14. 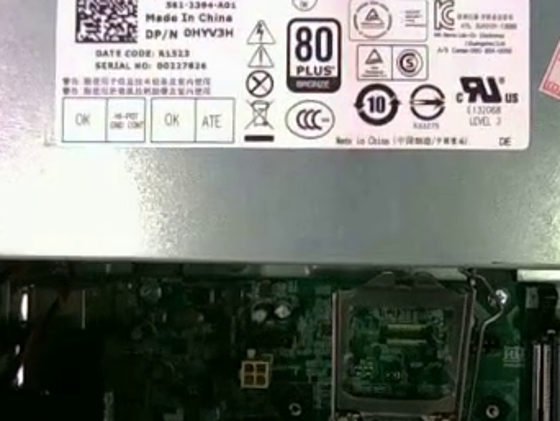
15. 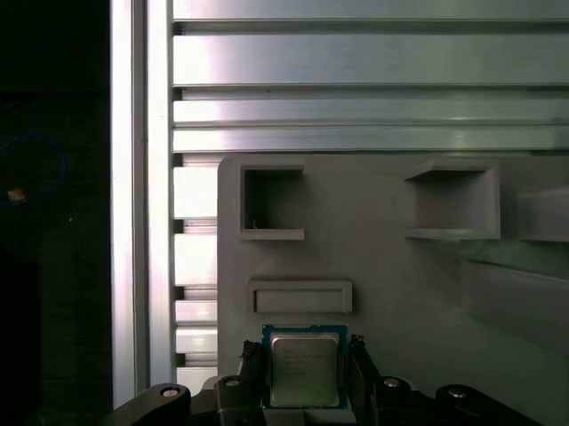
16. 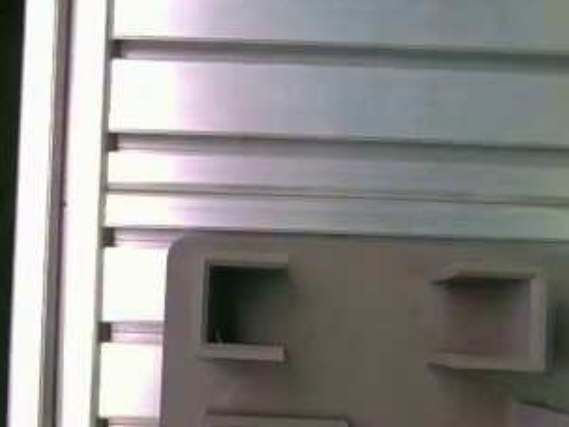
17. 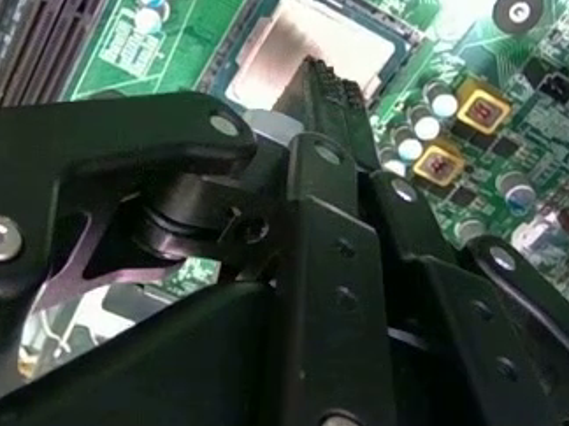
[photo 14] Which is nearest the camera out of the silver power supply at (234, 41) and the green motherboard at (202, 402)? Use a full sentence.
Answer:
When the silver power supply at (234, 41) and the green motherboard at (202, 402) are compared by distance to the camera, the closer is the silver power supply.
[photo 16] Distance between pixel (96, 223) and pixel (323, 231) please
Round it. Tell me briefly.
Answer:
From pixel (96, 223) to pixel (323, 231) it is 9 cm.
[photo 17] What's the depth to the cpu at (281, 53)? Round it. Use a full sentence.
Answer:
From where the picture was taken, the cpu at (281, 53) is about 17 cm away.
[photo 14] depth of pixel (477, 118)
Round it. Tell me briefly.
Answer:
Pixel (477, 118) sits 10 cm from the camera.
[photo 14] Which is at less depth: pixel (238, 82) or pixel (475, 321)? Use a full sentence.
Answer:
Comparing how far pixel (238, 82) and pixel (475, 321) are from the camera, the nearer is pixel (238, 82).
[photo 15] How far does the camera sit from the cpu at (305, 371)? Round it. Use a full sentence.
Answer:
Looking through the camera, the cpu at (305, 371) is about 14 cm away.
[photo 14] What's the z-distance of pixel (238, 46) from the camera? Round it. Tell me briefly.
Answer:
Pixel (238, 46) appears at a camera distance of 11 cm.
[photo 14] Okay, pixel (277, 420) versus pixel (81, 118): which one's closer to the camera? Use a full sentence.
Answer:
Of the two, pixel (277, 420) and pixel (81, 118), the one nearest the camera is pixel (81, 118).
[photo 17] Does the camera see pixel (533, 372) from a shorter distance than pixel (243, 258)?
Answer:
Yep
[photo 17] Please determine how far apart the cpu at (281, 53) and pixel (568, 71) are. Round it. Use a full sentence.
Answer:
A straight line from the cpu at (281, 53) to pixel (568, 71) would be 7 cm long.
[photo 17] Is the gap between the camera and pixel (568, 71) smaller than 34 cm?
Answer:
Yep
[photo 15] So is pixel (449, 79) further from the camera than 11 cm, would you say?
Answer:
Yep
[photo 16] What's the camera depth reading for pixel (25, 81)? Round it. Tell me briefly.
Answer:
Pixel (25, 81) sits 32 cm from the camera.
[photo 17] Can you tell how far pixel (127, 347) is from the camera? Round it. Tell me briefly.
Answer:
The camera sees pixel (127, 347) at a depth of 7 cm.
